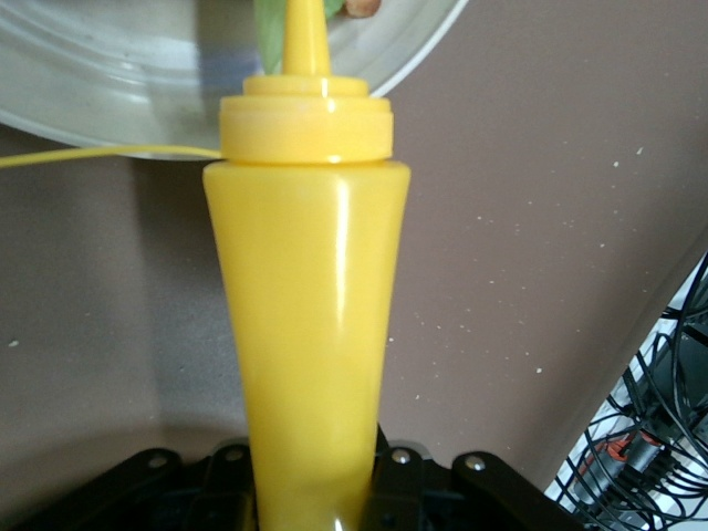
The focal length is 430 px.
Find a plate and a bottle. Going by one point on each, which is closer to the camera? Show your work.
Plate: at (112, 90), depth ~ 12.4 cm
Bottle: at (304, 333), depth ~ 7.9 cm
Compare the depths: 7.9 < 12.4
Answer: bottle
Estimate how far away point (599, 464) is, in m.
0.54
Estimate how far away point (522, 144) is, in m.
0.23
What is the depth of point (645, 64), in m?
0.23
